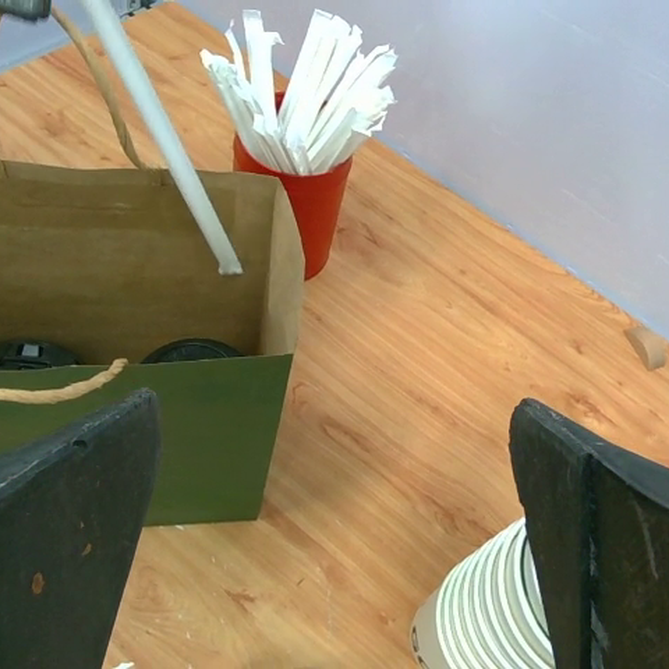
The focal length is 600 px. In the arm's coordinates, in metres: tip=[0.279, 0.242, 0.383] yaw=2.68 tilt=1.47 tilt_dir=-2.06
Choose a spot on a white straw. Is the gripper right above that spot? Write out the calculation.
White straw: pixel (119, 49)
Going straight down, the gripper lands at: (252, 620)
Error right in the image ≈ -0.088 m
Error up in the image ≈ 0.156 m
Image right, in the arm's axes = (cos(yaw), sin(yaw)) = (cos(2.68), sin(2.68)) = (-0.895, 0.445)
Image up, in the arm's axes = (-sin(yaw), cos(yaw)) = (-0.445, -0.895)
Move = error right · image right + error up · image up = -0.088 · (-0.895, 0.445) + 0.156 · (-0.445, -0.895) = (0.009, -0.179) m
New position = tip + move = (0.279, 0.242) + (0.009, -0.179) = (0.288, 0.063) m
Distance to move = √(0.009² + (-0.179)²) = 0.179 m
Lined up (within 0.02 m)? 0.179 ≥ 0.02, so no
